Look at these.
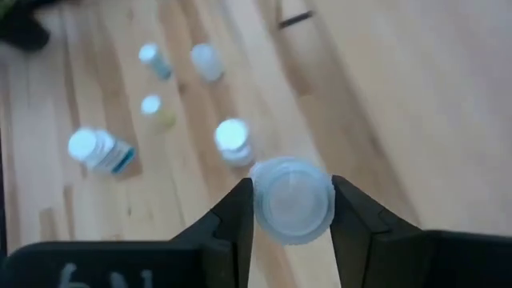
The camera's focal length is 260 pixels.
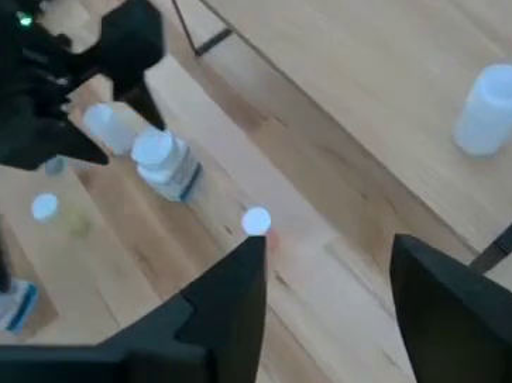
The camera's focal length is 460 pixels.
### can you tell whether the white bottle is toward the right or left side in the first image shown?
left

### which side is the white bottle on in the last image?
left

